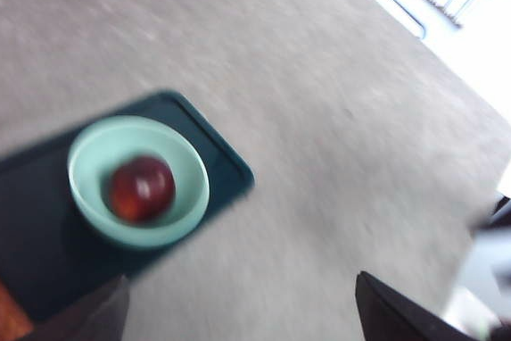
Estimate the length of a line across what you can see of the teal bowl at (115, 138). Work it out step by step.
True size ≈ 12.2 cm
Opposite edges: (80, 209), (195, 151)
Apparent size = √((195 − 80)² + (209 − 151)²) = 129 px
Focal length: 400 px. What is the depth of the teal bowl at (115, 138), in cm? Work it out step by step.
Distance = focal length × true size ÷ apparent size = 400 × 12.2 ÷ 129 = 37.8 cm
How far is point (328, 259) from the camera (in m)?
0.468
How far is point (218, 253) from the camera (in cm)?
41.8
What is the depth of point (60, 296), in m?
0.338
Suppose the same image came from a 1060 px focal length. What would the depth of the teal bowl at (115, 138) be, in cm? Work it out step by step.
Distance = focal length × true size ÷ apparent size = 1060 × 12.2 ÷ 129 = 100.2 cm
